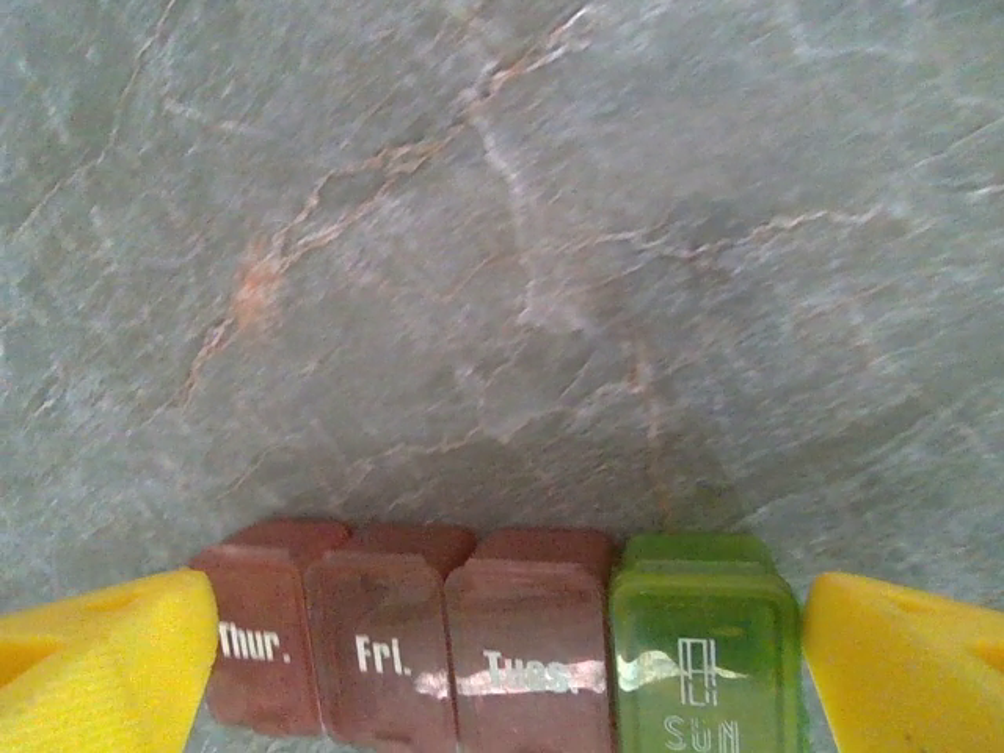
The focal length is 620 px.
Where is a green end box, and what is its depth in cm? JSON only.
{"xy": [702, 604], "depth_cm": 9.5}
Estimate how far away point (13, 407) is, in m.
0.161
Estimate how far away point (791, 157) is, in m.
0.102
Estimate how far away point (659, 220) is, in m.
0.110
